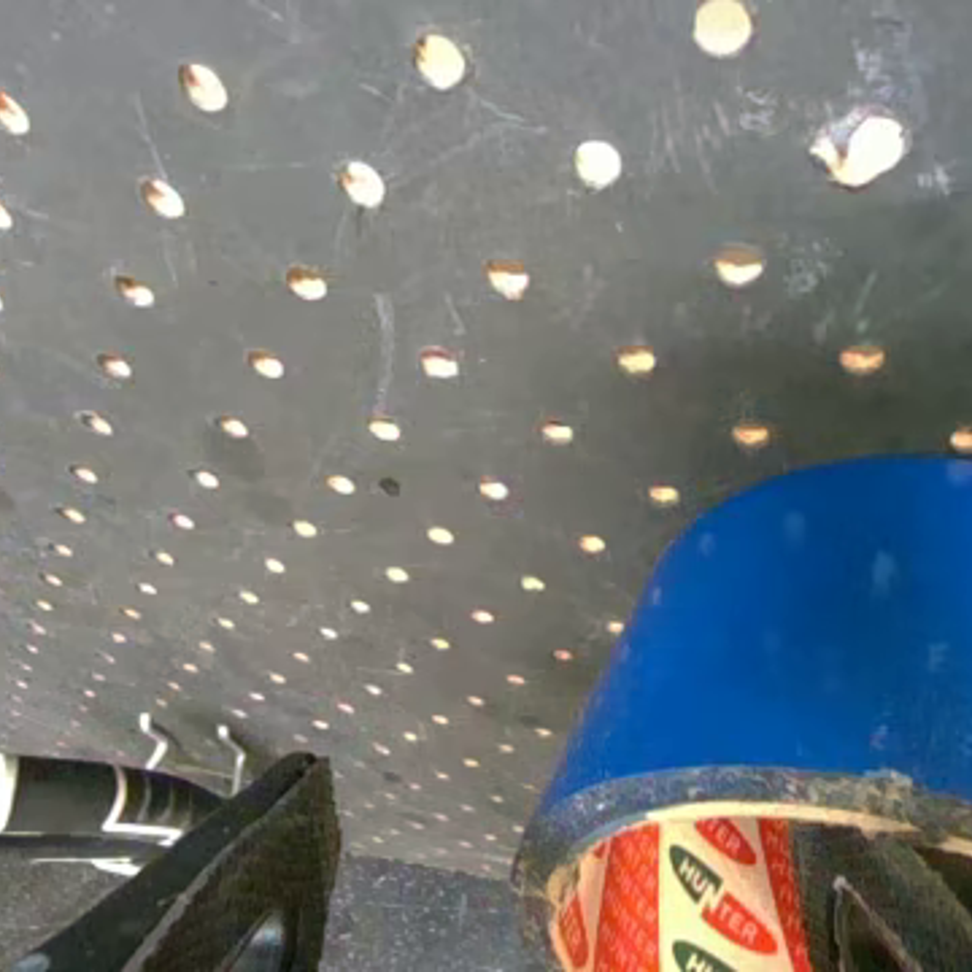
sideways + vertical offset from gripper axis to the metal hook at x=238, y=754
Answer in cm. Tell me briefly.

The gripper should go 10.2 centimeters left and 12.5 centimeters down.

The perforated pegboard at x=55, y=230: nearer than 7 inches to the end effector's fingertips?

Yes

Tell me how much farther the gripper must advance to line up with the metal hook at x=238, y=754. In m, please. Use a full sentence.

Along the gripper's pointing direction, the metal hook at x=238, y=754 lies ahead of the fingertips by 0.125 meters.

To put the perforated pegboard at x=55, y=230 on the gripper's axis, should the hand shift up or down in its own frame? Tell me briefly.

Shift up.

